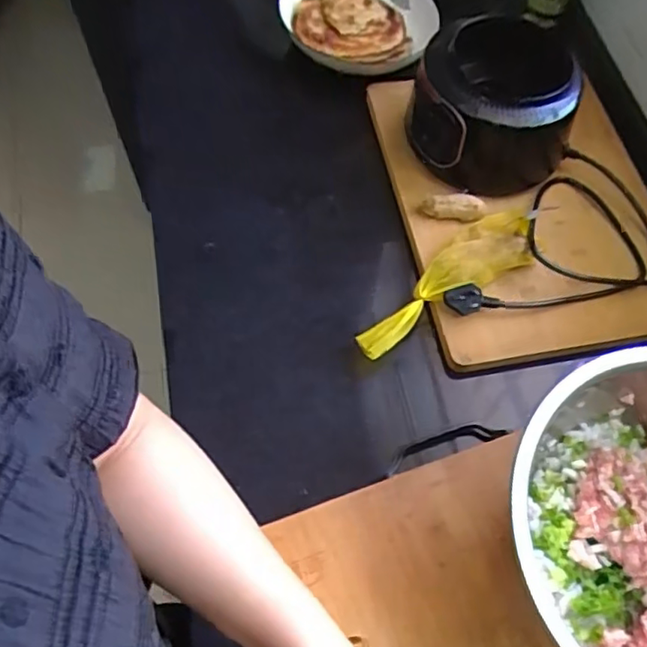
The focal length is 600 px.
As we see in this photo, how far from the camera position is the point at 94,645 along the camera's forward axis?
0.209 m

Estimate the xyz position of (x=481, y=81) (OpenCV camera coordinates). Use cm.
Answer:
(17.1, -25.6, 65.6)

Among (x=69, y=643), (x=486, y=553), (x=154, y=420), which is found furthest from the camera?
(x=486, y=553)

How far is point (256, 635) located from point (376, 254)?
0.429 metres

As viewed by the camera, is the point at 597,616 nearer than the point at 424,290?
Yes

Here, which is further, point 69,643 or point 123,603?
point 123,603

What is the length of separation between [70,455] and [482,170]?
0.546m

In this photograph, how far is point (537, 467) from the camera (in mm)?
491

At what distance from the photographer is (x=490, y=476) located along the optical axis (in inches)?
19.83

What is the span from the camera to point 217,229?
71.4 cm

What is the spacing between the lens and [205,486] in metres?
0.374

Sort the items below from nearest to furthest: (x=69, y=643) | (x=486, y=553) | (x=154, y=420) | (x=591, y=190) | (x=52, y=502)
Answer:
(x=69, y=643), (x=52, y=502), (x=154, y=420), (x=486, y=553), (x=591, y=190)

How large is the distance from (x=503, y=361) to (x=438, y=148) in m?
0.241

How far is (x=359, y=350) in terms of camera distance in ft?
1.887

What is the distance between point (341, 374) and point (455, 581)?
22.1cm

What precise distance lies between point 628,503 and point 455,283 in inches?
10.27

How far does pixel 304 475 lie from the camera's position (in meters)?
0.525

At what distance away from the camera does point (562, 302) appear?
0.617 m

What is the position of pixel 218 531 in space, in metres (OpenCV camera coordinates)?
(-0.062, 0.125, 0.359)

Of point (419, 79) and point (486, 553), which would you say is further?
point (419, 79)

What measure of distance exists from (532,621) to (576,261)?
38.7 cm

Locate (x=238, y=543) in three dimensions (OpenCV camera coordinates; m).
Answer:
(-0.051, 0.134, 0.361)

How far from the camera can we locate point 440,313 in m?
0.600
